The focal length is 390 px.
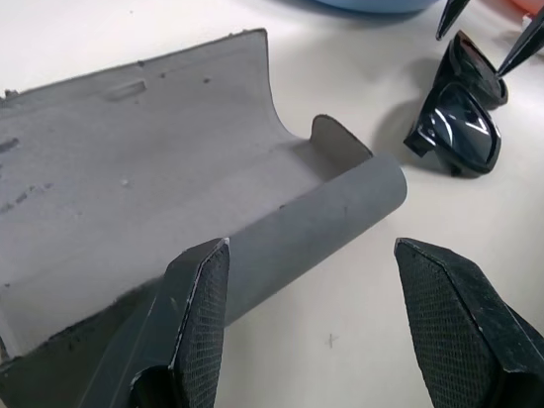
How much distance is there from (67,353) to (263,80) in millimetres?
152

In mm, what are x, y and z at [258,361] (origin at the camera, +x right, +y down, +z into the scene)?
(-5, 54, 131)

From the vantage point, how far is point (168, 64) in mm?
165

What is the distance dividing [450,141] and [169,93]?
136 millimetres

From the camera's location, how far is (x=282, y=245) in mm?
125

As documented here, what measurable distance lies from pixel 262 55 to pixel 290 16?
0.126 meters

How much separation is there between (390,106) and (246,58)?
0.315ft

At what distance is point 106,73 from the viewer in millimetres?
154

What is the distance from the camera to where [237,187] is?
0.175m

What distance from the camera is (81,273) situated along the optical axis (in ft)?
0.459

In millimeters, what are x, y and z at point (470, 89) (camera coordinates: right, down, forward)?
(110, -63, 215)

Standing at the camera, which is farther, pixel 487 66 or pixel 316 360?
pixel 487 66

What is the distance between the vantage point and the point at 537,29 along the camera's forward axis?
0.640ft

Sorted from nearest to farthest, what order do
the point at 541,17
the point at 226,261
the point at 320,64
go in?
the point at 226,261, the point at 541,17, the point at 320,64

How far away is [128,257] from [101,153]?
4.8cm

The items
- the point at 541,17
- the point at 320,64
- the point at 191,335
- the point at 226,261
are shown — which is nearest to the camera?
the point at 191,335

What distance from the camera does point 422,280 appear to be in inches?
3.43

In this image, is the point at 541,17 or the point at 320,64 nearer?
the point at 541,17

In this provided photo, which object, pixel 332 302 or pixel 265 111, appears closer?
pixel 332 302

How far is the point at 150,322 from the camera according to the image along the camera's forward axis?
0.065 meters

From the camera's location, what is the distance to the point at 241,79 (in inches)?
7.53

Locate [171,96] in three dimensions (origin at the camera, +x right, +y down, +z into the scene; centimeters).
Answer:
(-4.4, -4.7, 17.2)

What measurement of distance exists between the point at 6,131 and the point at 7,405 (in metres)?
0.101
